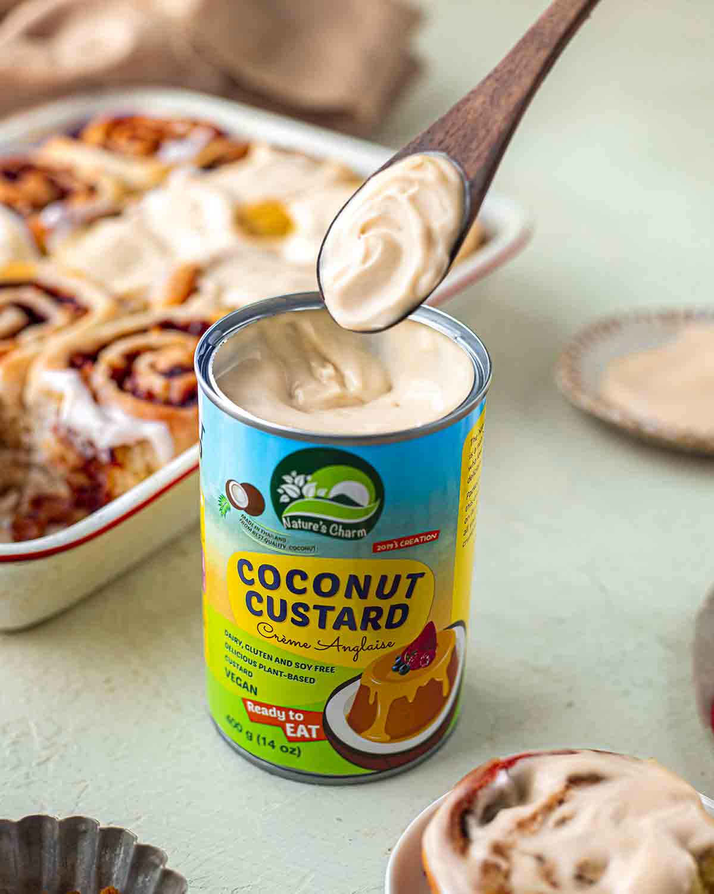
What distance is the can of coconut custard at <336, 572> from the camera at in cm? 42.6 centimetres
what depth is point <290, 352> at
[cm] 46.1 centimetres
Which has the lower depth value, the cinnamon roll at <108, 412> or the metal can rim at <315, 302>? The metal can rim
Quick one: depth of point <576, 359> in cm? 65.8 centimetres
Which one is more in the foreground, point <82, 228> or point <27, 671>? Point <27, 671>
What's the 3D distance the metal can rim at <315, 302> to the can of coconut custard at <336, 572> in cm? 7.5 centimetres
